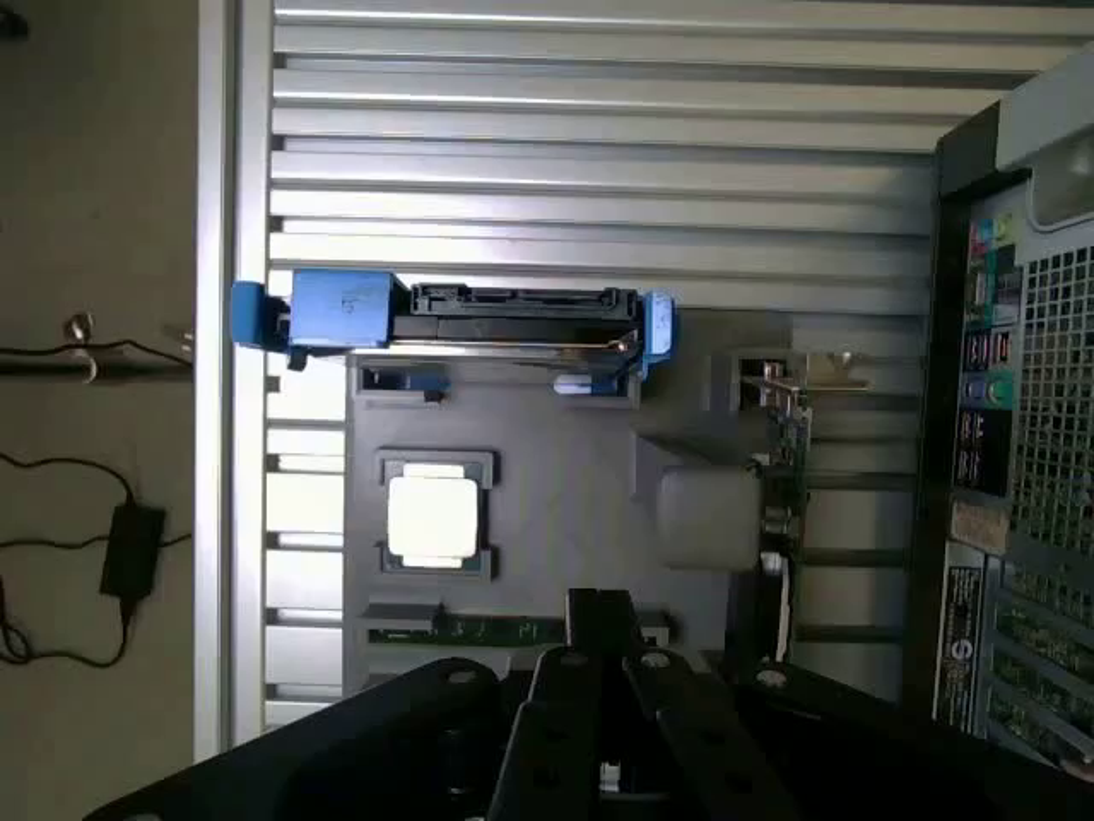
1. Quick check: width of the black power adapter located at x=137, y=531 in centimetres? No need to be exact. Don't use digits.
Nine centimetres
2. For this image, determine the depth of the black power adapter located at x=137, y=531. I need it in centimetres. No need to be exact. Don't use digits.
One hundred nineteen centimetres
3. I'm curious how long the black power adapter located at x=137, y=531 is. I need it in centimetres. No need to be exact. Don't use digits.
Nineteen centimetres
